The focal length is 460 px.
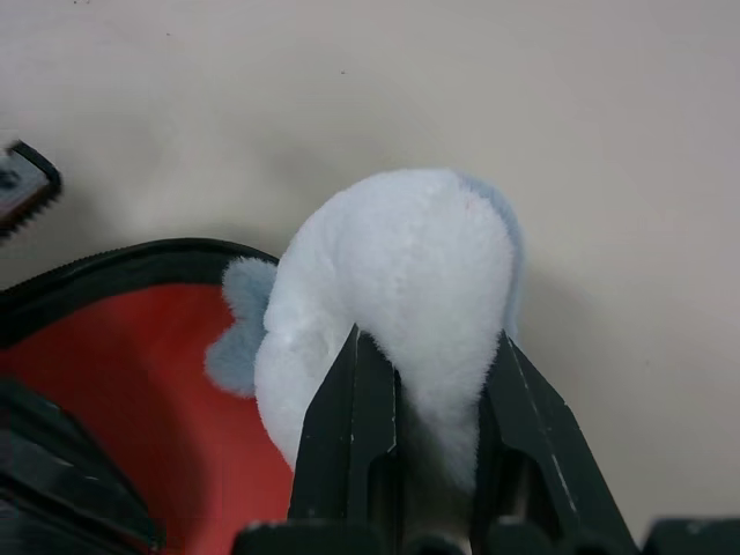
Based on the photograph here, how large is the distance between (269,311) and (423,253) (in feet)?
0.17

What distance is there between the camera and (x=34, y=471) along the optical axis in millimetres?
102

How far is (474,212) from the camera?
0.07m

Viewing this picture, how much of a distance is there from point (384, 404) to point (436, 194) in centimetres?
3.2

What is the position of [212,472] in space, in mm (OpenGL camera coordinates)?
(-43, -54, -126)

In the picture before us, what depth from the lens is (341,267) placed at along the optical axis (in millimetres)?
81

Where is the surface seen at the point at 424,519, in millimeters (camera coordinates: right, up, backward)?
(9, -37, -69)

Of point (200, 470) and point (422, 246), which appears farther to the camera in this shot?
point (200, 470)

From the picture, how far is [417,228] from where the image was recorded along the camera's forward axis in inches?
2.64

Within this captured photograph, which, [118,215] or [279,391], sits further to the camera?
[118,215]

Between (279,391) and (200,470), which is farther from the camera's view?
(200,470)

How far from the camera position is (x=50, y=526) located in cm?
10.2

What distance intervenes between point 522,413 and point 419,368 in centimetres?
1.5

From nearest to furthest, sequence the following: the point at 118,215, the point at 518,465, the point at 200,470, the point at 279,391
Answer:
the point at 518,465 < the point at 279,391 < the point at 200,470 < the point at 118,215

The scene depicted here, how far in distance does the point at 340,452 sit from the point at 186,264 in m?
0.10

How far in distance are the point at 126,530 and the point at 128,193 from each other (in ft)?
0.42

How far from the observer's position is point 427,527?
0.07 m

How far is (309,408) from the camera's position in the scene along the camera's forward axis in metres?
0.07

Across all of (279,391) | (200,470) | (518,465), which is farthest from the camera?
(200,470)

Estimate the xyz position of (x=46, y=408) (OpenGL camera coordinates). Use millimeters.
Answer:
(-77, -32, -109)

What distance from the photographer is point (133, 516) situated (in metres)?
0.11

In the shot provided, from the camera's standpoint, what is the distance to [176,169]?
0.19 meters

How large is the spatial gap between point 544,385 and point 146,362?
117 millimetres
